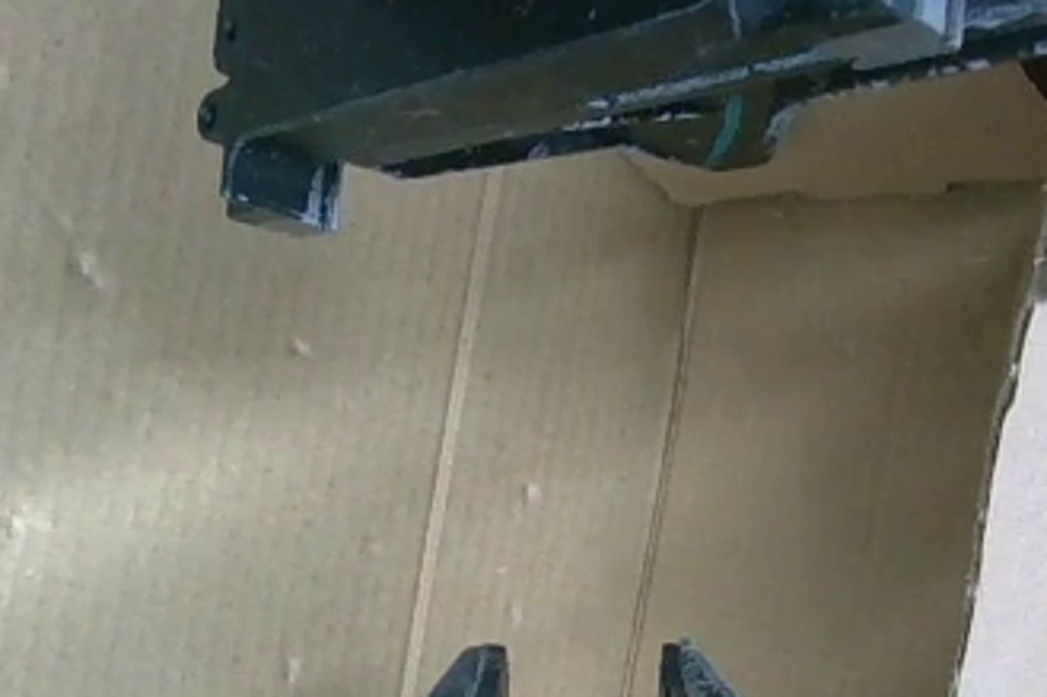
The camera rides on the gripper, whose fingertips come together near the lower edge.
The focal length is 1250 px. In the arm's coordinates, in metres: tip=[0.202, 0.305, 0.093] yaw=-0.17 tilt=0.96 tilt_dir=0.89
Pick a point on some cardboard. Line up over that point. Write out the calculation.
Cardboard: at (49, 513)
Spot straight below the gripper: (323, 608)
Error right in the picture ≈ -0.044 m
Error up in the picture ≈ 0.019 m
Picture right, in the arm's axes = (cos(yaw), sin(yaw)) = (cos(-0.17), sin(-0.17)) = (0.986, -0.169)
Picture up, in the arm's axes = (-sin(yaw), cos(yaw)) = (0.169, 0.986)
Move = error right * picture right + error up * picture up = -0.044 * (0.986, -0.169) + 0.019 * (0.169, 0.986) = (-0.040, 0.026) m
Target = tip + move = (0.202, 0.305) + (-0.040, 0.026) = (0.162, 0.331) m
Length of the move = sqrt((-0.040)^2 + 0.026^2) = 0.048 m
Lined up already (within 0.02 m)? 0.048 >= 0.02, so no
